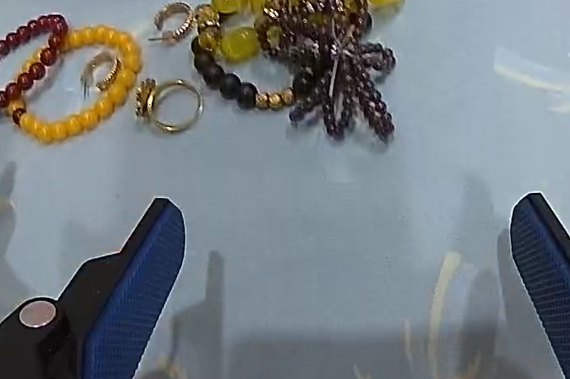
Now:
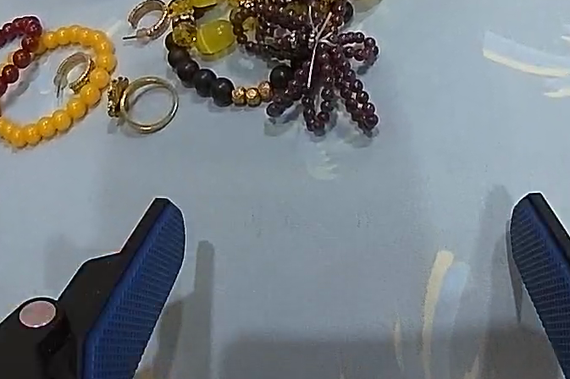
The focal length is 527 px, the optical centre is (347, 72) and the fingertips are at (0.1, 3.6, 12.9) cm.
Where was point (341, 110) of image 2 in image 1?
[359, 117]
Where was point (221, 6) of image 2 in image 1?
[245, 12]
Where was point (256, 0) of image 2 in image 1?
[280, 9]
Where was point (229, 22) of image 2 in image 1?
[254, 29]
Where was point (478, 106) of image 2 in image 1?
[487, 117]
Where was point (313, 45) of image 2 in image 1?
[335, 56]
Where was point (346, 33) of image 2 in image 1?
[366, 44]
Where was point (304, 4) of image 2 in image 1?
[327, 15]
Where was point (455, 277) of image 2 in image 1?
[462, 278]
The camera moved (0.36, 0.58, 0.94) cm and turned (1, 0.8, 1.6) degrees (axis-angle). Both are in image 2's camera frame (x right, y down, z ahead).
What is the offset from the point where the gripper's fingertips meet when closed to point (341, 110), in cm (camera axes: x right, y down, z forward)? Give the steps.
Same point in image 1: (359, 117)
Lens distortion: small
Without the rotation = (359, 117) rotated by (-1, -0.8, -1.6) degrees = (353, 126)
Parallax in y = 126 - 110 = 16 px
Pixels from centre = 126 - 72 = 54 px
Depth = (focal length * move down - pixels from centre * move ahead) / parallax = (527 * 0.58 - 54 * 0.94) / 16 = (305.66 - 50.76) / 16 = 254.9 / 16 = 15.9 cm
Right of the camera = (x - centre x) * depth / focal length = (341 - 347) * 15.9 / 527 = -0.2 cm
Down from the camera = (y - centre y) * depth / focal length = (110 - 72) * 15.9 / 527 = 1.1 cm
From the fingertips = (right, down, depth) - fingertips = (-0.2, 1.1, 15.9) - (0.1, 3.6, 12.9) = (-0.3, -2.5, 3.0) cm
Between the fingers? no
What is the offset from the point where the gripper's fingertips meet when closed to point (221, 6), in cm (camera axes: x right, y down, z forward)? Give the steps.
Same point in image 1: (245, 12)
Lens distortion: small
Without the rotation = (245, 12) rotated by (-1, -0.8, -1.6) degrees = (236, 24)
Parallax in y = 24 - 6 = 18 px
Pixels from centre = 24 - 72 = -48 px
Depth = (focal length * move down - pixels from centre * move ahead) / parallax = (527 * 0.58 - (-48) * 0.94) / 18 = (305.66 - (-45.12)) / 18 = 350.78 / 18 = 19.5 cm
Right of the camera = (x - centre x) * depth / focal length = (221 - 347) * 19.5 / 527 = -4.7 cm
Down from the camera = (y - centre y) * depth / focal length = (6 - 72) * 19.5 / 527 = -2.4 cm
From the fingertips = (right, down, depth) - fingertips = (-4.7, -2.4, 19.5) - (0.1, 3.6, 12.9) = (-4.8, -6.0, 6.6) cm
Between the fingers? no
